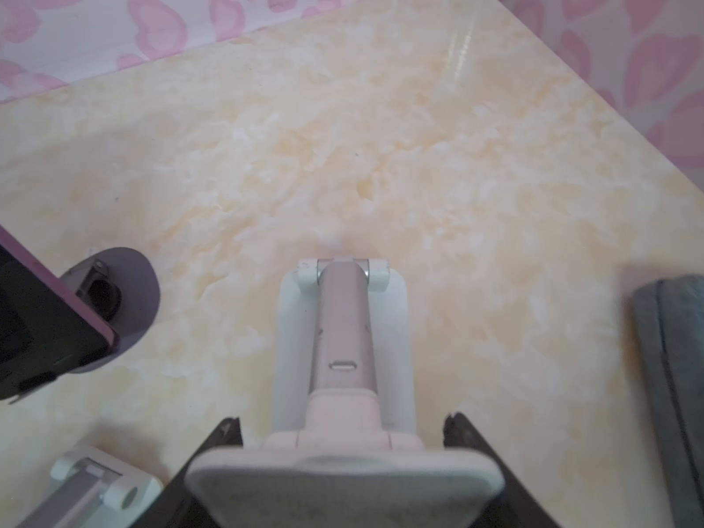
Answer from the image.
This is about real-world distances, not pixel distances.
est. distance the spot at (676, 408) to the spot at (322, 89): 336 mm
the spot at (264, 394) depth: 182 mm
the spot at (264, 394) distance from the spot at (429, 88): 291 mm
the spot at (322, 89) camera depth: 294 mm
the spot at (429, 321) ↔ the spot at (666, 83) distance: 320 mm
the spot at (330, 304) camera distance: 117 mm
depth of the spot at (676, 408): 163 mm
